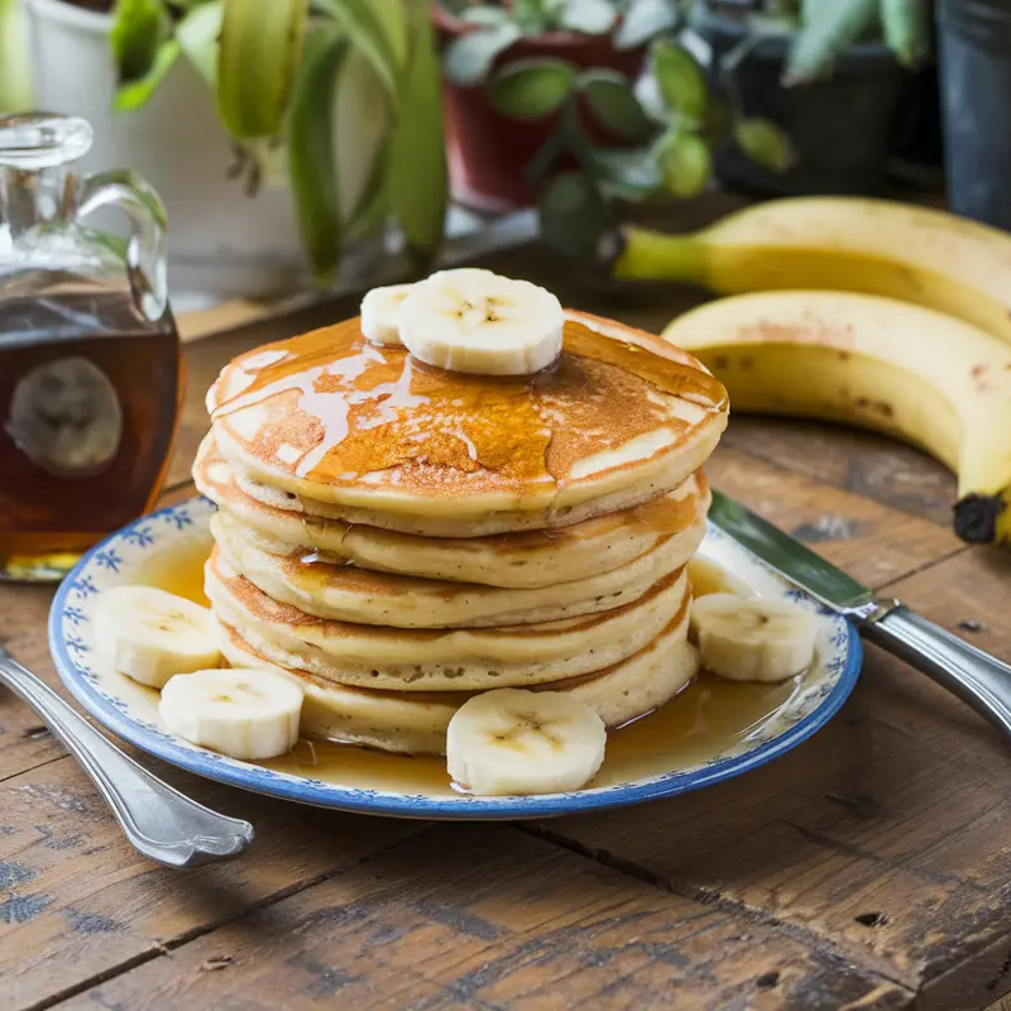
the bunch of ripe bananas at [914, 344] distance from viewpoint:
921 mm
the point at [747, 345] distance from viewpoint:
943 mm
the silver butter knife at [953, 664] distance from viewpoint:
746 mm
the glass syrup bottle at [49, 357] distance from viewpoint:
819 mm
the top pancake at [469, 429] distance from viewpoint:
698 mm
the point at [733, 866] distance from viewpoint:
686 mm
